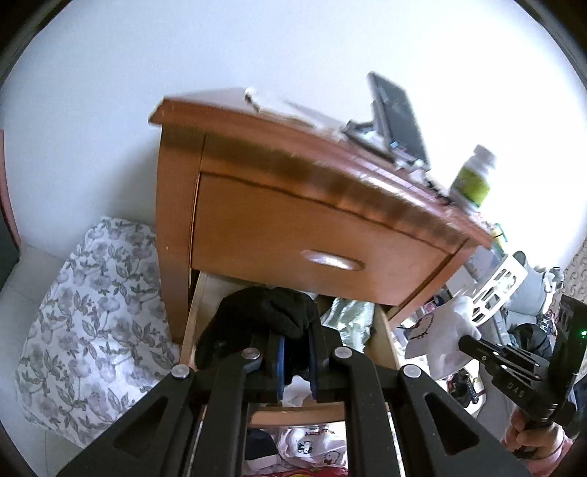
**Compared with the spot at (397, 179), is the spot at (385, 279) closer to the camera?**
Nope

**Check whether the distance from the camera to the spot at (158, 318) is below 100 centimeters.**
Yep

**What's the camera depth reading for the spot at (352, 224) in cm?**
Its depth is about 25.4 centimeters.

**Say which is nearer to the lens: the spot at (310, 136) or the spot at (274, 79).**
I'd say the spot at (310, 136).

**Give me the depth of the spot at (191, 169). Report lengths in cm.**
Roughly 18.8 centimeters.

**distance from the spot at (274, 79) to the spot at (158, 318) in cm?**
I'd say 61.0 centimeters.

